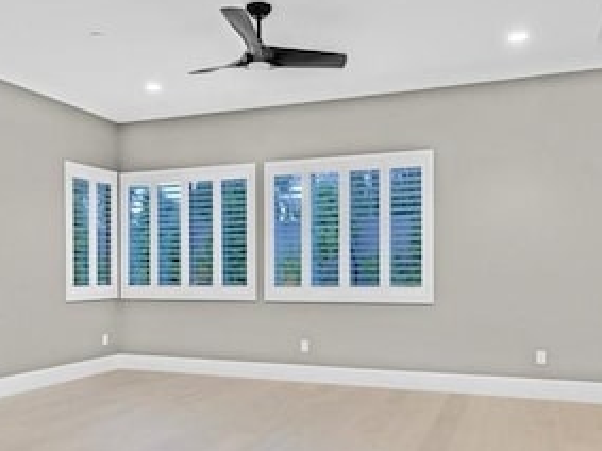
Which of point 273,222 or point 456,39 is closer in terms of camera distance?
point 456,39

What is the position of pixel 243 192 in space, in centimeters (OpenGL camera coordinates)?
(-65, 35, -671)

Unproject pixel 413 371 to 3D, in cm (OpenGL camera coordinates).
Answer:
(111, -146, -587)

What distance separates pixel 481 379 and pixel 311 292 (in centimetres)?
190

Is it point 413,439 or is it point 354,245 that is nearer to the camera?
point 413,439

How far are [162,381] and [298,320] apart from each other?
1582 millimetres

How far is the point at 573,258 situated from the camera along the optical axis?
547 centimetres

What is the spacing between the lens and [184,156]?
23.1 ft

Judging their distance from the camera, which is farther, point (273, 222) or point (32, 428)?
point (273, 222)

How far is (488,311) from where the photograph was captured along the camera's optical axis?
18.6ft

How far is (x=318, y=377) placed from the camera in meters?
6.20

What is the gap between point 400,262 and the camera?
6.02 meters

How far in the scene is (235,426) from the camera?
443cm

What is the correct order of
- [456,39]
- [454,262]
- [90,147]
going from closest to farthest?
[456,39]
[454,262]
[90,147]

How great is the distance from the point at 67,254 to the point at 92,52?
2.33 m

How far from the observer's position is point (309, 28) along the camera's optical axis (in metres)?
4.64

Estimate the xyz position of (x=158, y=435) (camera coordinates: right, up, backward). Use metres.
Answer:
(-1.03, -1.52, -4.19)

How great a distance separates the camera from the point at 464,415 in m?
4.79

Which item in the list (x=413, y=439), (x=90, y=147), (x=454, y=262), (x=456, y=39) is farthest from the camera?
(x=90, y=147)

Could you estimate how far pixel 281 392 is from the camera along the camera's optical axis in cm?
569

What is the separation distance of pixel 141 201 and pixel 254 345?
7.34 ft

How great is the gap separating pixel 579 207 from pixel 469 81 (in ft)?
5.12

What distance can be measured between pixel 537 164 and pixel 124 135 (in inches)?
185
